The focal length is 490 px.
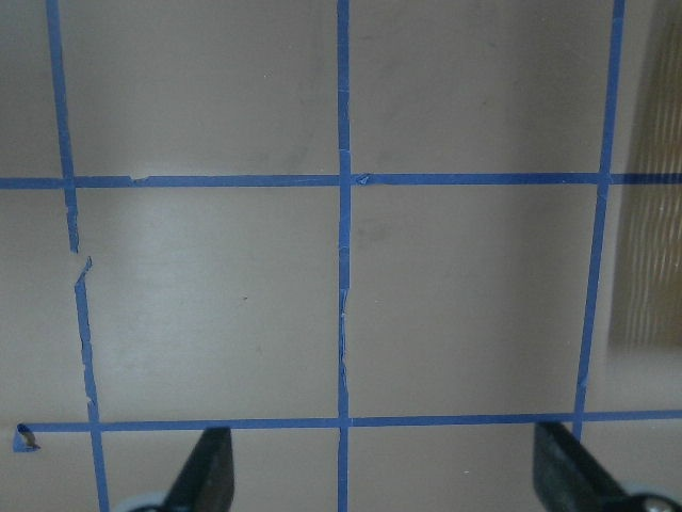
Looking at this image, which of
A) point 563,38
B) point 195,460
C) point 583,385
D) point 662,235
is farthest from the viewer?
point 583,385

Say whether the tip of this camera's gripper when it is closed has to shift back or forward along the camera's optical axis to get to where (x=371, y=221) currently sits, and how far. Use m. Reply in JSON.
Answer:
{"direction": "forward", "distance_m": 0.292}

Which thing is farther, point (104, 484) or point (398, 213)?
point (104, 484)

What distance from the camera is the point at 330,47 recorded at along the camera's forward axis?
1.377ft

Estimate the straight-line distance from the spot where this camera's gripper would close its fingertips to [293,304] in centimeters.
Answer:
31.2

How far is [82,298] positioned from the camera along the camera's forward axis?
0.457 meters

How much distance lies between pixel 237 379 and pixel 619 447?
399 millimetres

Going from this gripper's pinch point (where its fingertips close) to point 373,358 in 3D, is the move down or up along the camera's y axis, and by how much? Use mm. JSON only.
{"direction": "down", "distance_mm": 43}

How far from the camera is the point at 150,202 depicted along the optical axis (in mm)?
441

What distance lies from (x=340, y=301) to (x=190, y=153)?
19.1 cm

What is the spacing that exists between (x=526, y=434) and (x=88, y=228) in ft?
1.539

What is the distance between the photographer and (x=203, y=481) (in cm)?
11.6

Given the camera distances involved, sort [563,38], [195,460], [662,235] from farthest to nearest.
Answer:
[662,235] > [563,38] > [195,460]

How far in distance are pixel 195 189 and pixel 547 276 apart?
337 millimetres

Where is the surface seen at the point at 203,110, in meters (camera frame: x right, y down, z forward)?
(-0.125, -0.123, 0.427)

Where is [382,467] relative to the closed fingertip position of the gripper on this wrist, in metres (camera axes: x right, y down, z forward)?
(0.025, 0.160, 0.345)

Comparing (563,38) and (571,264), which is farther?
(571,264)

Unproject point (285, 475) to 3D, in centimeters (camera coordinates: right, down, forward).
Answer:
(-6.4, 22.7, 50.3)

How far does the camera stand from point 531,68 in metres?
0.429

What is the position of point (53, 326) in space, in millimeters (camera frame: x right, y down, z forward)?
(-276, 70, 462)

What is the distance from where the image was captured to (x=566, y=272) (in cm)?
46.8

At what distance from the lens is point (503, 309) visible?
18.64 inches

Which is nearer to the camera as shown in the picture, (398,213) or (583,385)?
(398,213)

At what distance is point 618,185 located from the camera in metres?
0.452

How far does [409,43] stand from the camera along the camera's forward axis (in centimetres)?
42.1

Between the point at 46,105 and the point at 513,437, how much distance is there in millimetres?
538

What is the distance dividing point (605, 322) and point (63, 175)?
52.3 cm
